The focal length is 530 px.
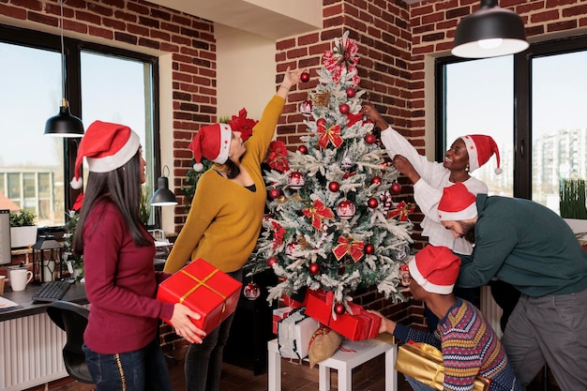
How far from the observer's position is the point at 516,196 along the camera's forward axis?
402 centimetres

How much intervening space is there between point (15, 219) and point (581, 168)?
3870 mm

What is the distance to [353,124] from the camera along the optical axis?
2.91m

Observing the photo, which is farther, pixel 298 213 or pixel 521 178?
pixel 521 178

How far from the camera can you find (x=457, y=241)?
3.04 metres

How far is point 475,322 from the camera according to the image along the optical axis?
2.18m

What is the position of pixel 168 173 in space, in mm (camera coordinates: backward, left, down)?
(-4375, 1030, -178)

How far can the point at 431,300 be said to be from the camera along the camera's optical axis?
222cm

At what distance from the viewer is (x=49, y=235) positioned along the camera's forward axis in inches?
139

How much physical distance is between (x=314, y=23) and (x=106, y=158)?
2.12 metres

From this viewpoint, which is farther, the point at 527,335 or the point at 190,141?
the point at 190,141

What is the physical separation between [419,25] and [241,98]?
1.55 meters

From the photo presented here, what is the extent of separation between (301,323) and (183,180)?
1.99 meters

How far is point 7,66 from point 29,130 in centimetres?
44

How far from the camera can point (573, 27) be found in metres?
3.58

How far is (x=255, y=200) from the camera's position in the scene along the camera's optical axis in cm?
281

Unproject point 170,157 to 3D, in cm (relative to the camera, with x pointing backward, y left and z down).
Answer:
(-437, 101, -32)

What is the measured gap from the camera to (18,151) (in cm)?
359

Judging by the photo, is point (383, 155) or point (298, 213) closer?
point (298, 213)

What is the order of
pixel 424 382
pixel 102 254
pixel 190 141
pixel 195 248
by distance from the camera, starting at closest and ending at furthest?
pixel 102 254 < pixel 424 382 < pixel 195 248 < pixel 190 141

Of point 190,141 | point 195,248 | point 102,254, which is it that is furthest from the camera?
point 190,141

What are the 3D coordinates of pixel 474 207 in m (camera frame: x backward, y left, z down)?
(-2.39, -0.81, 0.05)

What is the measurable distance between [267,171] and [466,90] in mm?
1984
